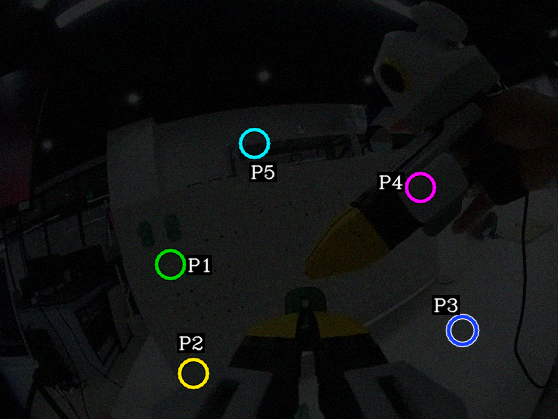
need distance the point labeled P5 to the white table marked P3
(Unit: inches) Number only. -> 90.5
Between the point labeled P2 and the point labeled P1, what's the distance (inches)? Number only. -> 9.0
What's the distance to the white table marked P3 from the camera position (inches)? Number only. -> 9.9
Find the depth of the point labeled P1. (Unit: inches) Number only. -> 12.9
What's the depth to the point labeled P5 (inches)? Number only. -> 89.0
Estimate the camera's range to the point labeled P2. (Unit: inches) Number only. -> 12.5
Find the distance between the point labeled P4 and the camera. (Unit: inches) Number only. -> 3.1
